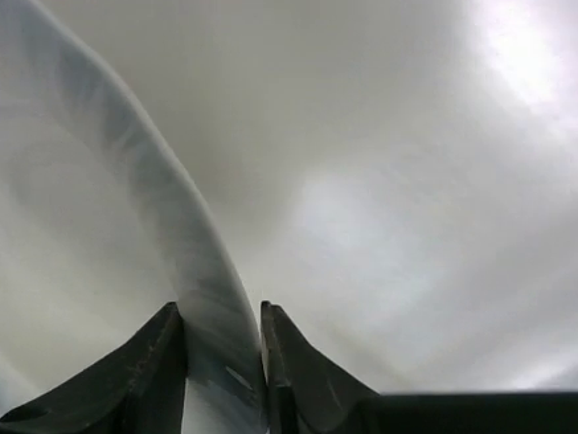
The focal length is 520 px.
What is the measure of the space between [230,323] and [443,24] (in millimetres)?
98

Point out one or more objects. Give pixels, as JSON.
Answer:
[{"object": "round clear glass plate", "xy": [19, 195]}]

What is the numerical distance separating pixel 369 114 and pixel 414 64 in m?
0.02

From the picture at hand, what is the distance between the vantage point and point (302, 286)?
19.4cm

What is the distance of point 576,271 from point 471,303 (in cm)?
3.5

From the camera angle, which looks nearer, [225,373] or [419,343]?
[225,373]

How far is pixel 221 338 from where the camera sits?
0.434ft

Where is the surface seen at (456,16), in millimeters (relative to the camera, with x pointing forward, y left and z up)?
(144, -44, 53)

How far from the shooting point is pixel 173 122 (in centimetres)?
16.7

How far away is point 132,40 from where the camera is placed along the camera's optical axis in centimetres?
15.5

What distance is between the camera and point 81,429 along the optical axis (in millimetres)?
55

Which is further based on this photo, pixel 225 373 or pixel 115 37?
pixel 115 37

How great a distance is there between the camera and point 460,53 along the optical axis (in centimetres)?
14.9

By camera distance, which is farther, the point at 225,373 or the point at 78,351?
the point at 78,351

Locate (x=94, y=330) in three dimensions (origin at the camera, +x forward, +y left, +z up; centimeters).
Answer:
(20.3, 7.9, -4.6)

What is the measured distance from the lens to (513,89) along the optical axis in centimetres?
15.2

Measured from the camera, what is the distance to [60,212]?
17.6 cm

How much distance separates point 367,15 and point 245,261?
9.2 cm
